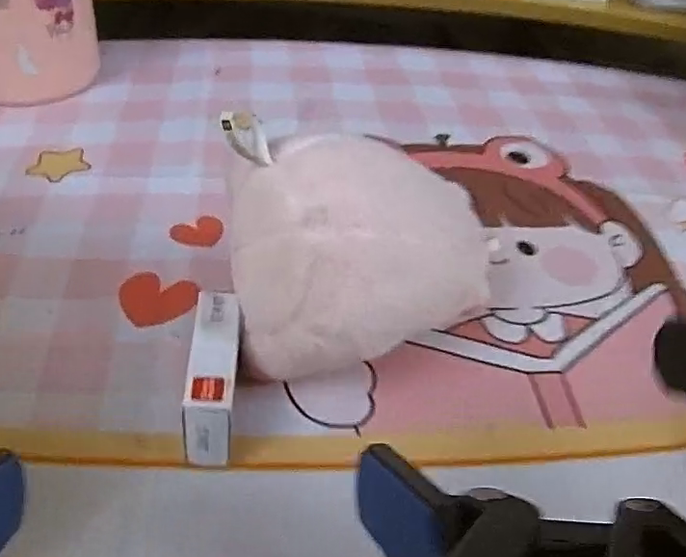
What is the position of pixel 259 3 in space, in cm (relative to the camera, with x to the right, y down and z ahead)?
(-6.0, -21.8, 53.9)

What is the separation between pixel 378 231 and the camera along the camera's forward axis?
0.216m

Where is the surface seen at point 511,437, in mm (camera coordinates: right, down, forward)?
(62, 56, 251)

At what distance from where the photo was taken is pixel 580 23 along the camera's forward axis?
533 millimetres

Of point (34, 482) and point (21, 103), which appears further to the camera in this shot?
point (21, 103)

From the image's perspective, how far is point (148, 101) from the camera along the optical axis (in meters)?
0.422

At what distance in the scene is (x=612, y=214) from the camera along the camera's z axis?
0.370 m

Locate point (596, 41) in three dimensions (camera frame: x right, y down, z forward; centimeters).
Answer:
(22.3, -19.6, 56.4)

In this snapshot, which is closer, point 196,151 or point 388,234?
point 388,234

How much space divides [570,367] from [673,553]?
0.200m

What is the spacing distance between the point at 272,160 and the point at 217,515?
112 mm

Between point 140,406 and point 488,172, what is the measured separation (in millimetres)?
234

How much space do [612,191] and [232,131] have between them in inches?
9.92

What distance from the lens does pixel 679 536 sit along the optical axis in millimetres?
87

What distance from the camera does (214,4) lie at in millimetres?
527

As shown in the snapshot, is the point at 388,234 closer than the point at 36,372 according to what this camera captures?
Yes

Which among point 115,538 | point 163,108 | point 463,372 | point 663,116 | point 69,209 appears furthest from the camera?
point 663,116

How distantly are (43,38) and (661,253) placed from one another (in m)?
0.367

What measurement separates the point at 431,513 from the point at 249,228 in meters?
0.131

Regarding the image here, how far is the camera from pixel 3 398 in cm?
23.8

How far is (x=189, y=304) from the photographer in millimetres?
287

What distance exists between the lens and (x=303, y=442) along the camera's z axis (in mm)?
241

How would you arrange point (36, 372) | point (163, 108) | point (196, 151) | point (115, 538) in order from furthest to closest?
point (163, 108), point (196, 151), point (36, 372), point (115, 538)
